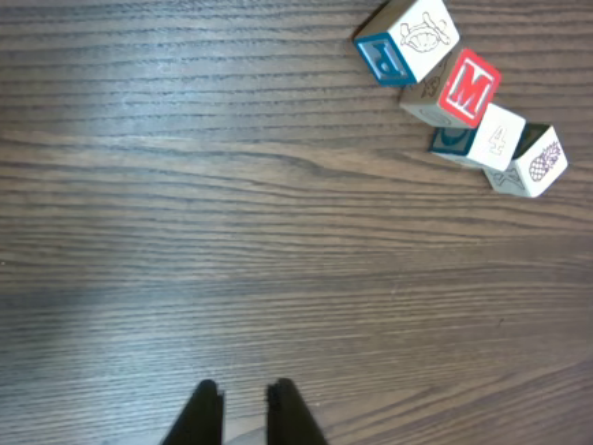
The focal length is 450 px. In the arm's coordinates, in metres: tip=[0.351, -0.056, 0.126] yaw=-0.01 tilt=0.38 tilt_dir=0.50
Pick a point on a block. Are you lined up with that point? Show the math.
Block: at (407, 36)
Spot straight below the gripper: (145, 242)
Gap right in the image ≈ 0.118 m
Gap up in the image ≈ 0.096 m
Image right, in the arm's axes = (cos(yaw), sin(yaw)) = (cos(-0.01), sin(-0.01)) = (1.000, -0.010)
Image up, in the arm's axes = (-sin(yaw), cos(yaw)) = (0.010, 1.000)
Move = gap right · image right + gap up · image up = 0.118 · (1.000, -0.010) + 0.096 · (0.010, 1.000) = (0.119, 0.095) m
New position = tip + move = (0.351, -0.056) + (0.119, 0.095) = (0.470, 0.039) m
Distance to move = √(0.119² + 0.095²) = 0.152 m
Lined up (within 0.02 m)? 0.152 ≥ 0.02, so no
